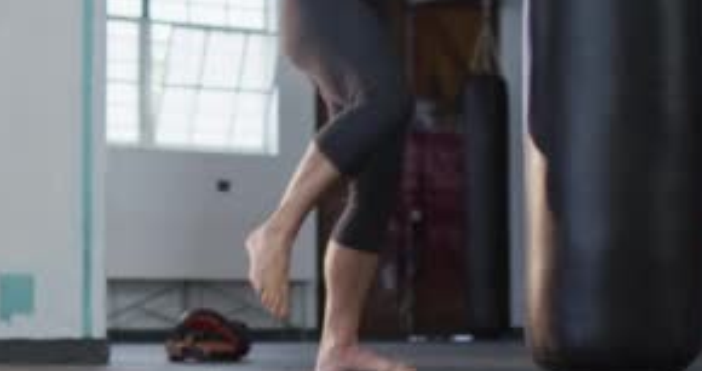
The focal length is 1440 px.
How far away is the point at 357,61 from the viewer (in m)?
2.96

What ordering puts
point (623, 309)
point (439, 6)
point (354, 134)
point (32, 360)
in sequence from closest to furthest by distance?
point (623, 309) < point (354, 134) < point (32, 360) < point (439, 6)

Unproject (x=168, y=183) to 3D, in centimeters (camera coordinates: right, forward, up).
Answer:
(-146, 1168, 2)

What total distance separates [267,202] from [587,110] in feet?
31.9

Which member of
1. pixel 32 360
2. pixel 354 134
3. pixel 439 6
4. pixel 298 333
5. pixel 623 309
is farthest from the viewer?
pixel 439 6

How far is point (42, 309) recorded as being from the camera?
4684 mm

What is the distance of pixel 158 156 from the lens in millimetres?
11671

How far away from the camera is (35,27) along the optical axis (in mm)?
4714

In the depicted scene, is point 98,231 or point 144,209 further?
point 144,209

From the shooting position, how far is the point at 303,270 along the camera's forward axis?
12009mm

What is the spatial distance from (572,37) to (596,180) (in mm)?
266

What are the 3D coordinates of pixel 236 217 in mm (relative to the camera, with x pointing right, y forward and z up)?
(-940, 11904, -260)

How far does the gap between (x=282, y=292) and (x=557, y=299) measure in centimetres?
58

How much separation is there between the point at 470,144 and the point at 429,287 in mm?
3202

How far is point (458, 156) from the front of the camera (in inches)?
511

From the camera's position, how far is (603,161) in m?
2.46

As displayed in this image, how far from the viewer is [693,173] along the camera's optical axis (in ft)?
8.26

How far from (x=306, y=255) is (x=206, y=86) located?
5.33 feet

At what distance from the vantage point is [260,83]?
12.3 meters

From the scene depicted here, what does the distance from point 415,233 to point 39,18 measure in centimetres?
812

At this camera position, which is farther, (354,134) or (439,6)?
(439,6)

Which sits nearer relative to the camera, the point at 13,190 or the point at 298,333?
the point at 13,190

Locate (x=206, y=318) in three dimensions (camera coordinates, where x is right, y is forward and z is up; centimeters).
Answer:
(-49, 490, -45)
